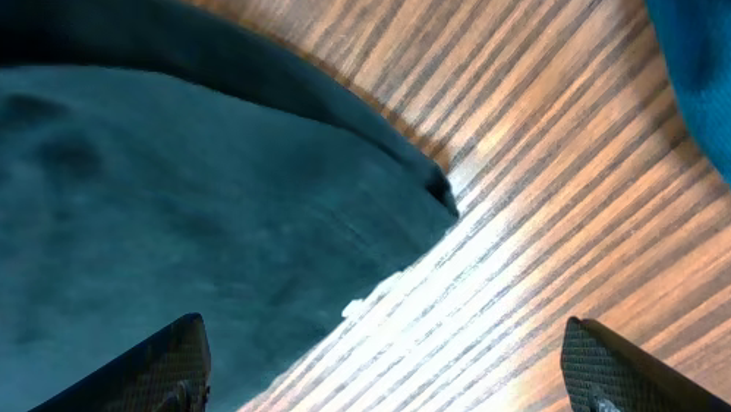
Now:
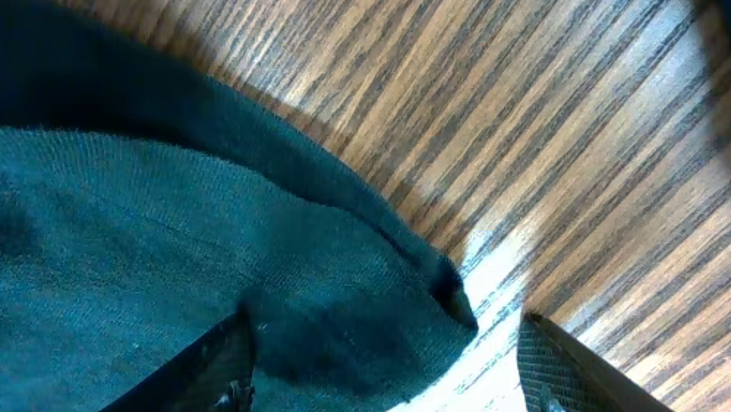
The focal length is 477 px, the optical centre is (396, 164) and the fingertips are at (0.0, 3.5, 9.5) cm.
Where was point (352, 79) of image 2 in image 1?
[356, 27]
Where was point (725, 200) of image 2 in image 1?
[635, 116]
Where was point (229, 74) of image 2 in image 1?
[256, 23]
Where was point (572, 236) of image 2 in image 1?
[523, 146]
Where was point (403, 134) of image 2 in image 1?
[396, 69]
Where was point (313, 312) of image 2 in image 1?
[323, 212]
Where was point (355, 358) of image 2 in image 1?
[360, 242]
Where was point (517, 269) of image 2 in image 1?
[483, 171]
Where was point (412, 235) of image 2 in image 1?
[408, 146]
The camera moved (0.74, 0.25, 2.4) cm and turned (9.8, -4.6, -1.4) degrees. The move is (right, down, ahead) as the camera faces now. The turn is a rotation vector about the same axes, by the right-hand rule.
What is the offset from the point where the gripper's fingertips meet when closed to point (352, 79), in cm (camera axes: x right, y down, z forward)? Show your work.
In image 1: (356, 27)
Lens distortion: small
Without the rotation = (356, 27) rotated by (-9.8, 4.6, 1.4) degrees = (397, 112)
Shift in x = 397 - 352 = 45 px
Pixels from centre = 397 - 396 = 1 px
Depth = (focal length × move right - pixels from centre × move ahead) / shift = (477 × 0.74 - 1 × 2.4) / 45 = (352.98 - 2.4) / 45 = 350.58 / 45 = 7.8 cm
Right of the camera = (x - centre x) × depth / focal length = (352 - 396) × 7.8 / 477 = -0.7 cm
Down from the camera = (y - centre y) × depth / focal length = (79 - 164) × 7.8 / 477 = -1.4 cm
From the fingertips = (right, down, depth) - fingertips = (-0.7, -1.4, 7.8) - (0.0, 3.5, 9.5) = (-0.7, -4.9, -1.7) cm
Is that point where the fingertips would close? no
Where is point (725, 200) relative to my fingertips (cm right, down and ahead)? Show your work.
In image 1: (635, 116)
Lens distortion: small
Without the rotation = (635, 116) rotated by (-9.8, 4.6, 1.4) degrees = (685, 204)
Shift in x = 685 - 725 = -40 px
Pixels from centre = 685 - 396 = 289 px
Depth = (focal length × move right - pixels from centre × move ahead) / shift = (477 × 0.74 - 289 × 2.4) / (-40) = (352.98 - 693.6) / (-40) = -340.62 / (-40) = 8.5 cm
Right of the camera = (x - centre x) × depth / focal length = (725 - 396) × 8.5 / 477 = 5.9 cm
Down from the camera = (y - centre y) × depth / focal length = (200 - 164) × 8.5 / 477 = 0.6 cm
From the fingertips = (right, down, depth) - fingertips = (5.9, 0.6, 8.5) - (0.0, 3.5, 9.5) = (5.9, -2.9, -1.0) cm
Is that point where the fingertips would close? no
